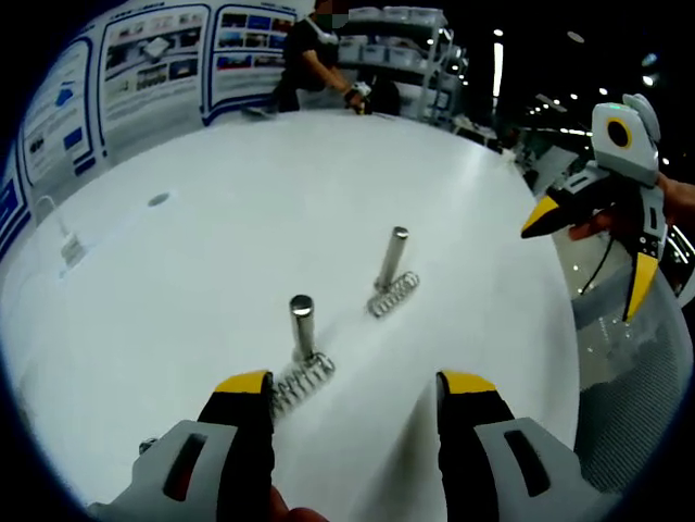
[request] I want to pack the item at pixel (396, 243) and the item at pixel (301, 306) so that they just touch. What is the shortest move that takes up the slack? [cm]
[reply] 7.7
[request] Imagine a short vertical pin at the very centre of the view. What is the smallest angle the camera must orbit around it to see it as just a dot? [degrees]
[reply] 48
